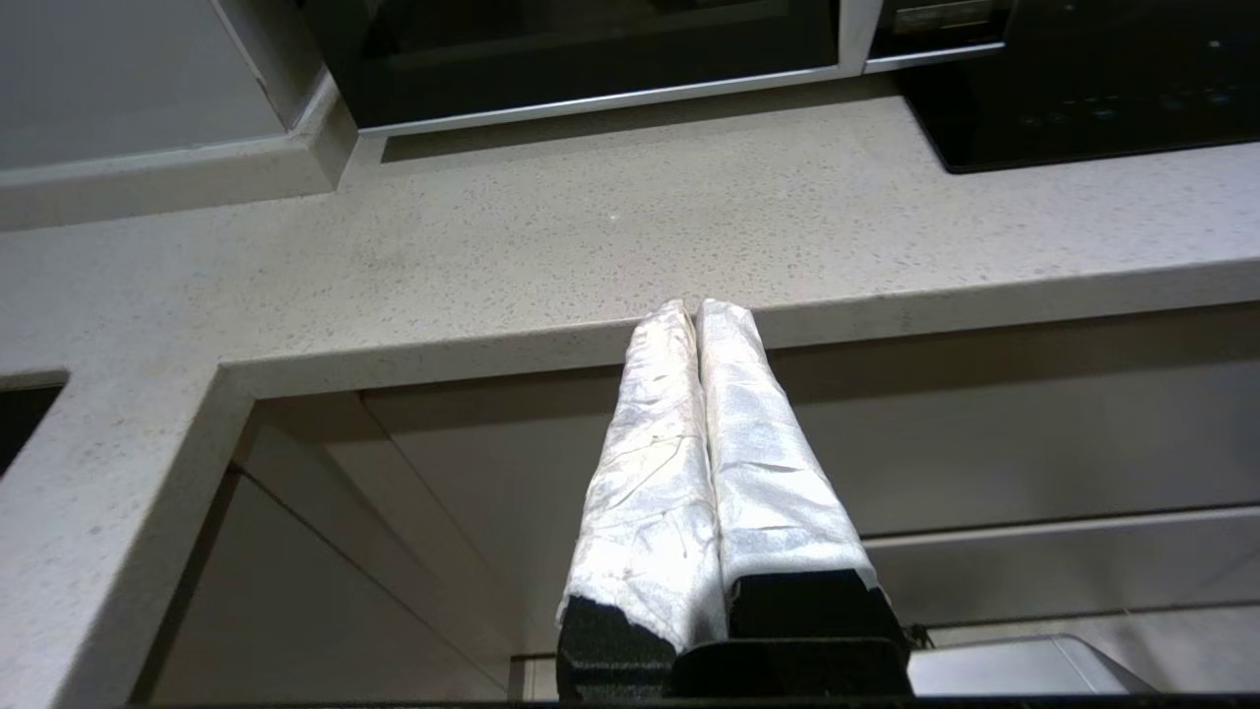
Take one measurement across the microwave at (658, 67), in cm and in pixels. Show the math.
True size ≈ 41.1 cm
Edge pixels: (328, 67), (904, 67)
Size in pixels = 904 − 328 = 576 px
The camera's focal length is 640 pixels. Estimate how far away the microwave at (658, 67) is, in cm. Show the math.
Depth = focal length × true size ÷ size in pixels = 640 × 41.1 ÷ 576 = 45.7 cm
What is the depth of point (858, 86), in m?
0.497
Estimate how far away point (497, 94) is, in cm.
46.6
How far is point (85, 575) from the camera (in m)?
0.315
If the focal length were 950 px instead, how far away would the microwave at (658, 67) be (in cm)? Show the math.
Depth = focal length × true size ÷ size in pixels = 950 × 41.1 ÷ 576 = 67.8 cm
